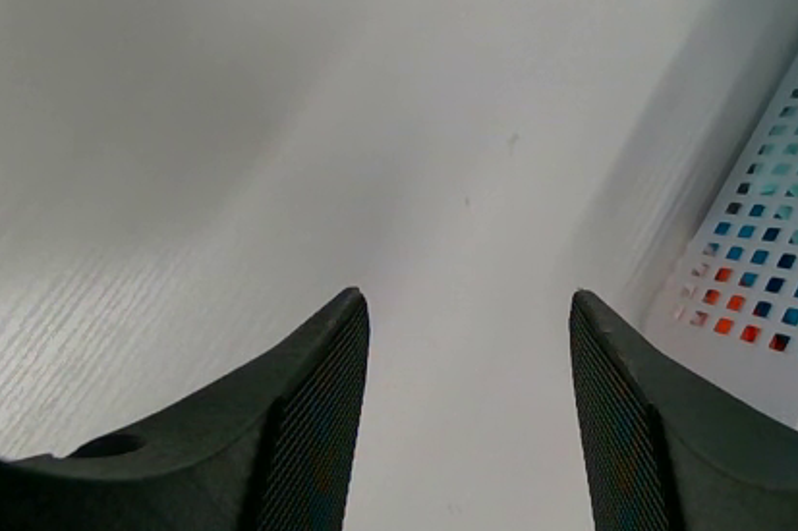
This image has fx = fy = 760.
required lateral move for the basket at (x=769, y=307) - Right
